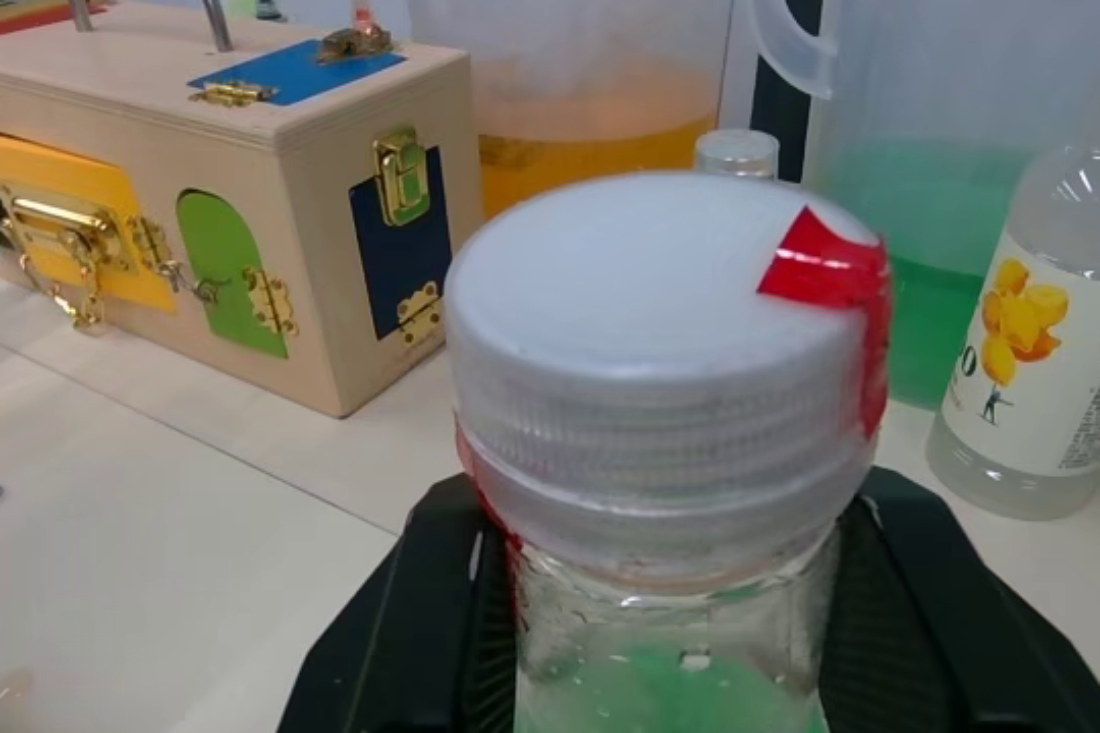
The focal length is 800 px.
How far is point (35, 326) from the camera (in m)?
0.42
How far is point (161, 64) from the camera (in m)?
0.35
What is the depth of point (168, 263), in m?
0.36
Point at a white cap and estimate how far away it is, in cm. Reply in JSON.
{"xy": [661, 426], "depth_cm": 5.7}
